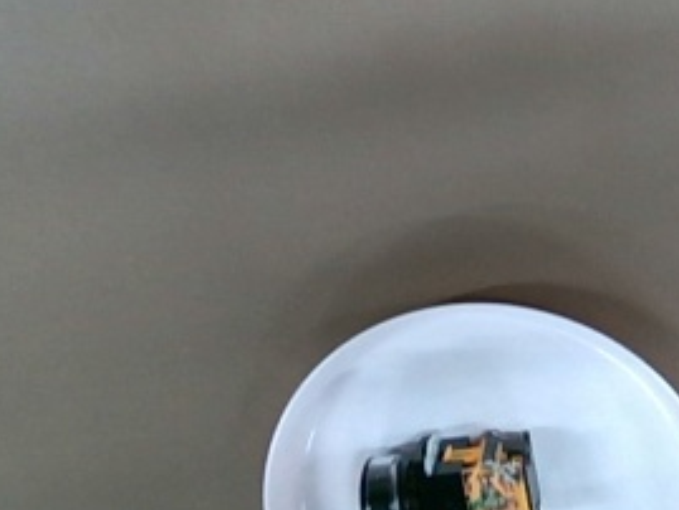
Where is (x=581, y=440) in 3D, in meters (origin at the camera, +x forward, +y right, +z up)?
(0.385, 0.096, -0.074)

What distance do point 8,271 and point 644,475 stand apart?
274mm

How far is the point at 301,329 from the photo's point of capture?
0.41m

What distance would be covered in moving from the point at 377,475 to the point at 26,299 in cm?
16.6

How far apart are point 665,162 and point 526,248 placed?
2.46 inches

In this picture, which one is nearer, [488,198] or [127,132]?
[488,198]

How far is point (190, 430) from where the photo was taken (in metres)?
0.44

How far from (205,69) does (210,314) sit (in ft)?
0.33

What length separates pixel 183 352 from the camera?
0.43 m

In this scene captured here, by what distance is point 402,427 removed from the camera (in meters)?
0.40

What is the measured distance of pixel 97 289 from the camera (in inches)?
16.84

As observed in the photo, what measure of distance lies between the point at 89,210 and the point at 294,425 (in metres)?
0.12

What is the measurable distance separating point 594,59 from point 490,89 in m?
0.04

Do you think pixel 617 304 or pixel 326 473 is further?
pixel 326 473

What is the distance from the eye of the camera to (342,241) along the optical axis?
392 millimetres

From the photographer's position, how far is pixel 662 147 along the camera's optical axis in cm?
34.5

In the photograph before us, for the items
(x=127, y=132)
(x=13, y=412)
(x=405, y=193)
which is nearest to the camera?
(x=405, y=193)

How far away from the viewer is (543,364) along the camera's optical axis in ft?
1.24

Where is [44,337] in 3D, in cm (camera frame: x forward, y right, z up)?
(44.2, -12.1, -3.3)

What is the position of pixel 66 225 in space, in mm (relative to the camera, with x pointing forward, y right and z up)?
(423, -108, 13)

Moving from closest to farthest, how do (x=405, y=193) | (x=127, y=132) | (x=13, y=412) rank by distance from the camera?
1. (x=405, y=193)
2. (x=127, y=132)
3. (x=13, y=412)

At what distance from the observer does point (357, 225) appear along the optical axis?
38.8 centimetres
